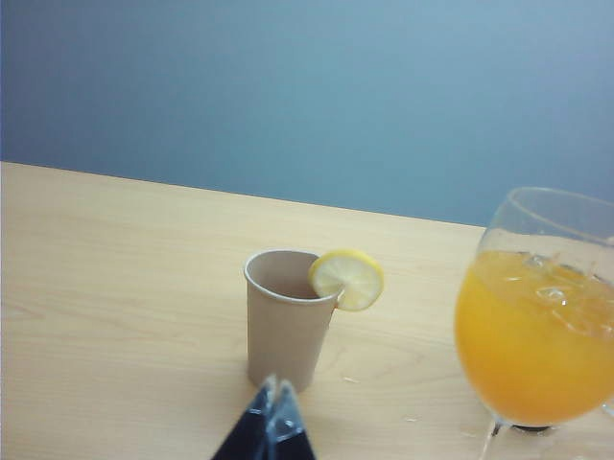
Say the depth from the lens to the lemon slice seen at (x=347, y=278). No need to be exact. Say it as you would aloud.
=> Thirty-one centimetres
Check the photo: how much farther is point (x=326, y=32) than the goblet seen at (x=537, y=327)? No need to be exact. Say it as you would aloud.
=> Forty-seven centimetres
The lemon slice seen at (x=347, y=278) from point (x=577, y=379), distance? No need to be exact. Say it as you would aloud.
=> Sixteen centimetres
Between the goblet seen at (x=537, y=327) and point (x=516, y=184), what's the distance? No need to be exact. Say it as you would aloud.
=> Sixty-three centimetres
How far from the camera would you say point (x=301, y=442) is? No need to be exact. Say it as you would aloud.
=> Eight centimetres
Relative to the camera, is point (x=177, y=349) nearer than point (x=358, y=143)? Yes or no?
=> Yes
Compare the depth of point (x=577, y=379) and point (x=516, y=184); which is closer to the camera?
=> Point (x=577, y=379)
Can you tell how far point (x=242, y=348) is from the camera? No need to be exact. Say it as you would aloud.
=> Thirty-eight centimetres
